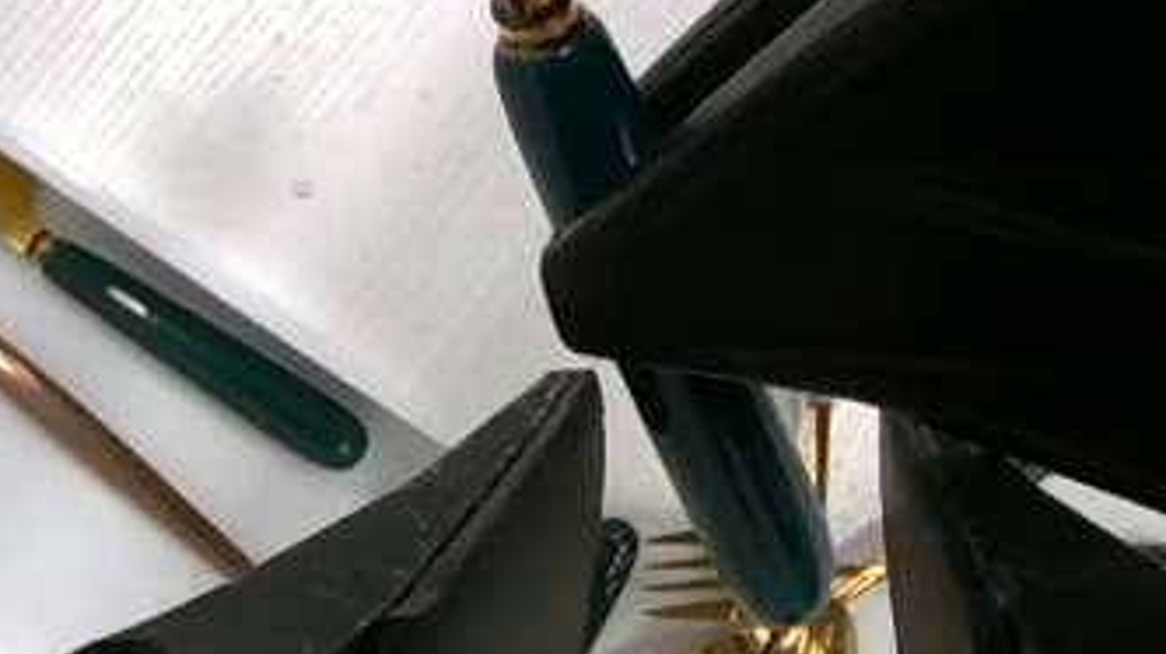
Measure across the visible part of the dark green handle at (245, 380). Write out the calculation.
True span ≈ 8.3 cm
Edges: (42, 245), (359, 456)
Apparent span = √((359 − 42)² + (456 − 245)²) = 381 px
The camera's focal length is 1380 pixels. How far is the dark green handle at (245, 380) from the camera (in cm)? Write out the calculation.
Depth = focal length × true span / apparent span = 1380 × 8.3 / 381 = 30.1 cm
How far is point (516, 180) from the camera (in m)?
0.351
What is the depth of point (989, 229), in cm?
10.5
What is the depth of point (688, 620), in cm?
36.3
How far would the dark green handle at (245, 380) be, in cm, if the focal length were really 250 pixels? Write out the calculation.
Depth = focal length × true span / apparent span = 250 × 8.3 / 381 = 5.4 cm
